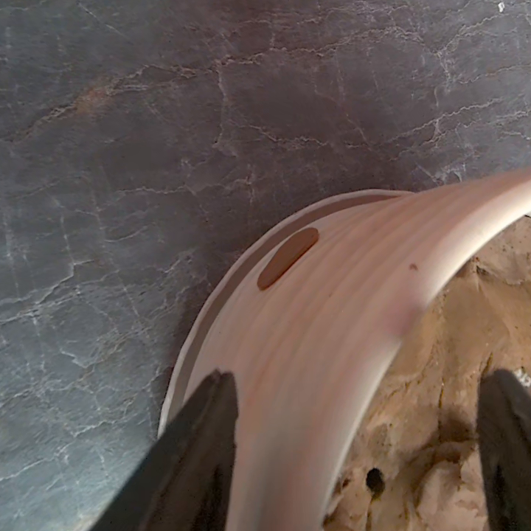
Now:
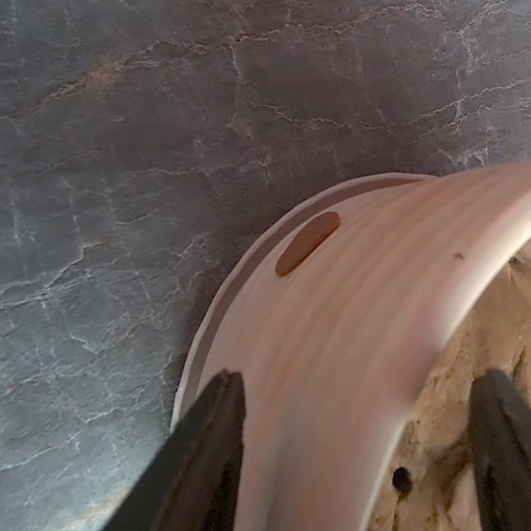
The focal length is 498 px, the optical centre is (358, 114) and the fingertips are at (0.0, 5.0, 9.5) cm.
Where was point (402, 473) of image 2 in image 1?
[375, 473]
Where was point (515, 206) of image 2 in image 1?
[466, 221]
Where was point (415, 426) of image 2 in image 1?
[387, 429]
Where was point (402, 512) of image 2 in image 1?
[375, 511]
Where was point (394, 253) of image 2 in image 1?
[360, 265]
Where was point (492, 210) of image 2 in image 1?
[446, 225]
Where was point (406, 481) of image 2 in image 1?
[379, 481]
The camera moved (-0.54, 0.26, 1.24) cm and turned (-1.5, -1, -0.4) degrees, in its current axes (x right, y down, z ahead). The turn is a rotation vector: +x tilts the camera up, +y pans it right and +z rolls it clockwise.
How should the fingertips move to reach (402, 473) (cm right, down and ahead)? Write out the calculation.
Same point in image 1: (375, 473)
Lens distortion: small
Without the rotation = (375, 473) rotated by (1.5, 1, 0.4) degrees = (381, 454)
Shift in x = 381 − 402 = -21 px
Pixels from centre = 381 − 358 = 23 px
Depth = (focal length × move right − pixels from centre × move ahead) ÷ shift = (498 × (-0.54) − 23 × 1.24) ÷ (-21) = (-268.92 − 28.52) ÷ (-21) = -297.44 ÷ (-21) = 14.2 cm
Right of the camera ≈ 1.3 cm
Down from the camera ≈ 9.6 cm
From the fingertips = (right, down, depth) − fingertips = (1.3, 9.6, 14.2) − (0.0, 5.0, 9.5) = (1.3, 4.6, 4.7) cm
Between the fingers? no
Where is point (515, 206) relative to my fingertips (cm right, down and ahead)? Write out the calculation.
Same point in image 1: (466, 221)
Lens distortion: small
Without the rotation = (466, 221) rotated by (1.5, 1, 0.4) degrees = (474, 209)
Shift in x = 474 − 515 = -41 px
Pixels from centre = 474 − 358 = 116 px
Depth = (focal length × move right − pixels from centre × move ahead) ÷ shift = (498 × (-0.54) − 116 × 1.24) ÷ (-41) = (-268.92 − 143.84) ÷ (-41) = -412.76 ÷ (-41) = 10.1 cm
Right of the camera ≈ 3.2 cm
Down from the camera ≈ 1.7 cm
From the fingertips = (right, down, depth) − fingertips = (3.2, 1.7, 10.1) − (0.0, 5.0, 9.5) = (3.2, -3.3, 0.6) cm
Between the fingers? no
